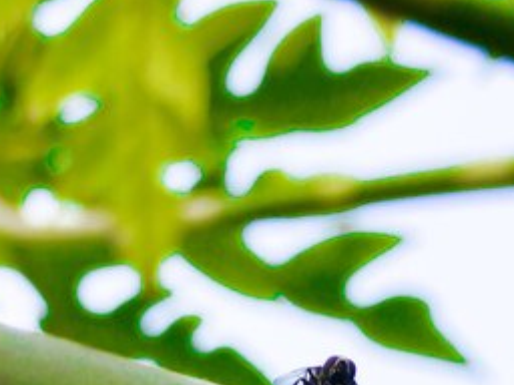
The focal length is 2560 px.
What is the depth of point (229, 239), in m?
0.844
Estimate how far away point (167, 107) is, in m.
0.794
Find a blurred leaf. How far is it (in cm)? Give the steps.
Location: (324, 285)
Edge pixels: (189, 239), (462, 357)
Apparent span = sqrt((462 - 189)**2 + (357 - 239)**2) = 297 px
Actual span ~ 9.5 cm
Distance from the camera = focal length * actual span / apparent span = 2560 * 9.5 / 297 = 81.9 cm
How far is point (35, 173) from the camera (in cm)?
87.8
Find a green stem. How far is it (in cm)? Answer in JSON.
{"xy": [440, 183], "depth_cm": 82.5}
